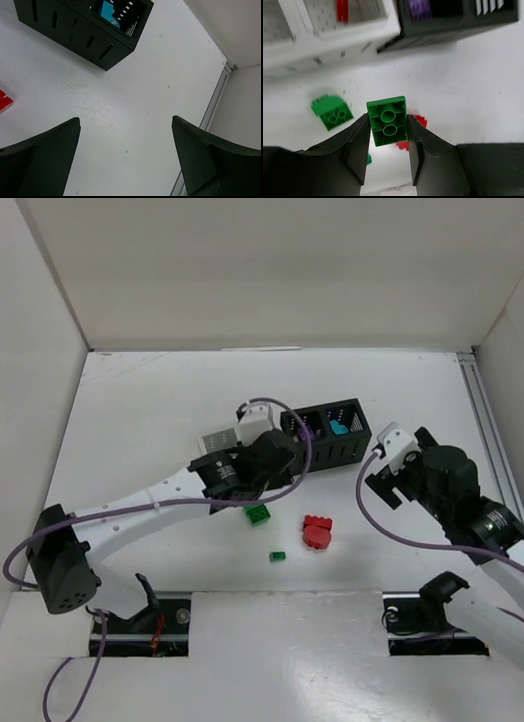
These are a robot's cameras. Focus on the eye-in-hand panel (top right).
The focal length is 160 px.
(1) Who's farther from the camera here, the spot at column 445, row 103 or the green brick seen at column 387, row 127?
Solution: the spot at column 445, row 103
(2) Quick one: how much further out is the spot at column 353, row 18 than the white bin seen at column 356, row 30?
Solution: 9.4cm
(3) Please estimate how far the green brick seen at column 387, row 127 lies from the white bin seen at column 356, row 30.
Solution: 10.0cm
